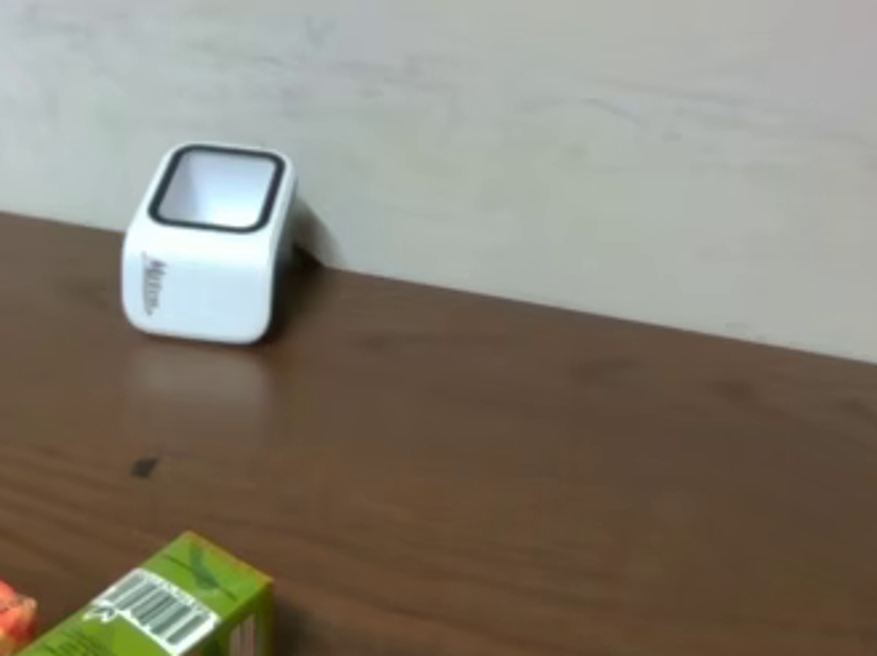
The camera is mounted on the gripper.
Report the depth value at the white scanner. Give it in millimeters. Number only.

486

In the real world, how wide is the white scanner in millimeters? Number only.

88

